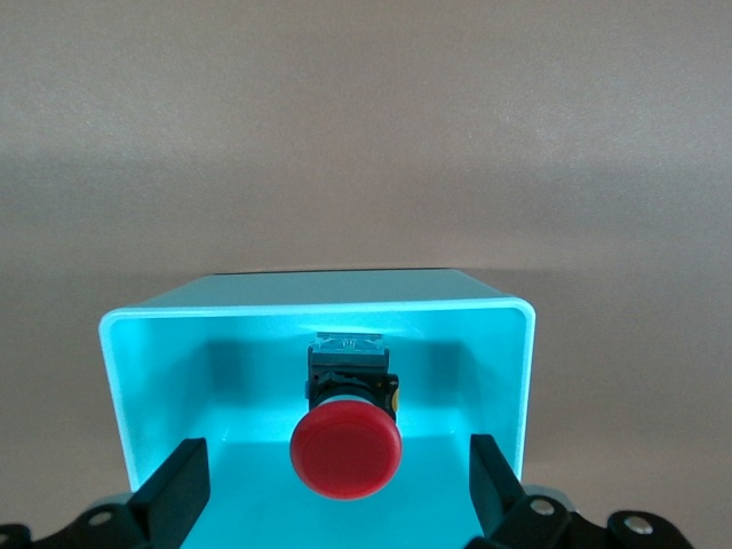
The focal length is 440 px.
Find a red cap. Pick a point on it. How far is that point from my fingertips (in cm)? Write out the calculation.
Where the fingertips would meet: at (341, 447), depth ≈ 16.4 cm
Red cap: at (347, 443), depth ≈ 14.7 cm
Forward = object depth − fingertip depth = 14.7 − 16.4 = -1.7 cm
Right of the fingertips ≈ 0.3 cm
Down from the fingertips ≈ -0.8 cm
Distance = √(forward² + right² + down²) = √((-1.7)² + 0.3² + (-0.8)²) = 1.9 cm
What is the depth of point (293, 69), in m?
0.190
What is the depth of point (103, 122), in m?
0.193
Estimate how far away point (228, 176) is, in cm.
20.0
